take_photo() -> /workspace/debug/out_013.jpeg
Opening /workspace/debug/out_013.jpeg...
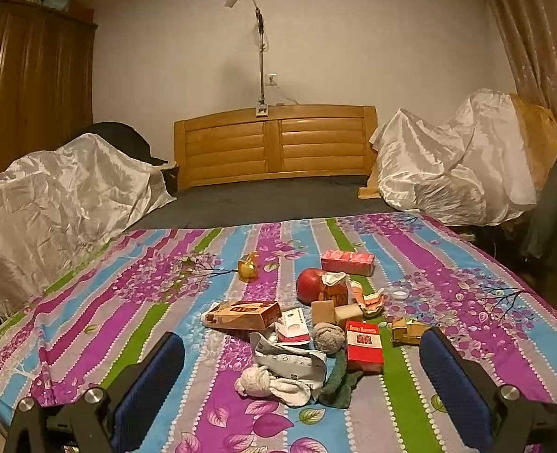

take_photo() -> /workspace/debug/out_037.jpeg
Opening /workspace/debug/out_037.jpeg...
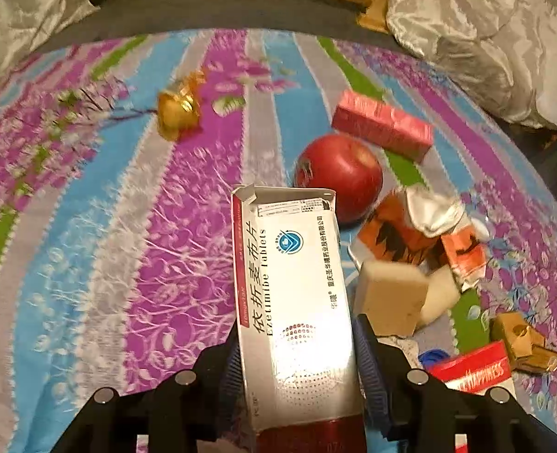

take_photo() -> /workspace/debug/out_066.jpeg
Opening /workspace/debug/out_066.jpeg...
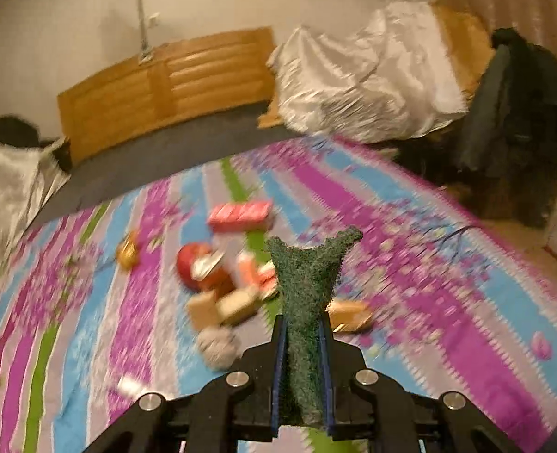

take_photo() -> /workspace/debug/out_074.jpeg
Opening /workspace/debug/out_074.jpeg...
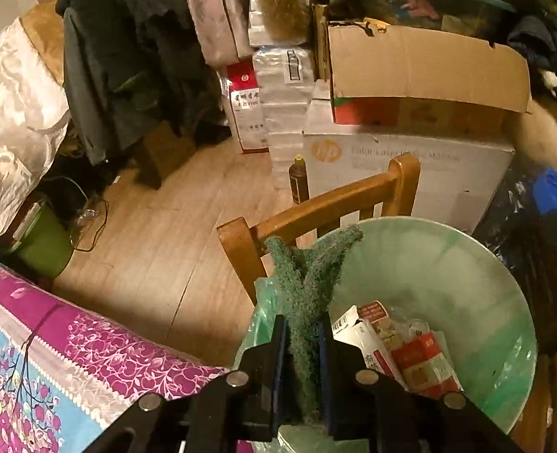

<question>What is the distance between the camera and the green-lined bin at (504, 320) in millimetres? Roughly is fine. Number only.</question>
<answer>200</answer>
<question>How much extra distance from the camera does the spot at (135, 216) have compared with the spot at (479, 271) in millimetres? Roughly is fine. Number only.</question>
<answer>961</answer>
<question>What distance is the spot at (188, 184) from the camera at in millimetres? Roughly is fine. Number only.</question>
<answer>1265</answer>
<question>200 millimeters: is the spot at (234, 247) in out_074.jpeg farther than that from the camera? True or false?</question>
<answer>true</answer>
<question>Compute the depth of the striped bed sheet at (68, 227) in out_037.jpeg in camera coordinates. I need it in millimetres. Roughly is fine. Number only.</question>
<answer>203</answer>
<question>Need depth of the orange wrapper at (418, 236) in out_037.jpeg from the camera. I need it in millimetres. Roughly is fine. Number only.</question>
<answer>165</answer>
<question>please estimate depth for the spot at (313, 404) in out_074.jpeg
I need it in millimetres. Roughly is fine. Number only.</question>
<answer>83</answer>
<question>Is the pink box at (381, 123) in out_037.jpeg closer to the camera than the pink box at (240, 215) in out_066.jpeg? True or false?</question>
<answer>true</answer>
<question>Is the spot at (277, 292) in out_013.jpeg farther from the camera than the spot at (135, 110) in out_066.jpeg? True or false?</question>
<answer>false</answer>
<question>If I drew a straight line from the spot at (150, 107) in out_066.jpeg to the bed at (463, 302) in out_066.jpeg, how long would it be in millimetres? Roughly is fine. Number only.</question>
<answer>1894</answer>
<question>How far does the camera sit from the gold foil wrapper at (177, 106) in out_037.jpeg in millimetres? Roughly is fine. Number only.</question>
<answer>281</answer>
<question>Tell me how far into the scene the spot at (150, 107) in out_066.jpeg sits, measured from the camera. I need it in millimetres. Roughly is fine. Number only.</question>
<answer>1597</answer>
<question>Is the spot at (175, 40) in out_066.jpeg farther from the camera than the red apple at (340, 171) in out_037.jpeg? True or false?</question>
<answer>true</answer>
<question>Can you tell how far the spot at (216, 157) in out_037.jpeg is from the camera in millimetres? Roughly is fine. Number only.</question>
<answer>280</answer>
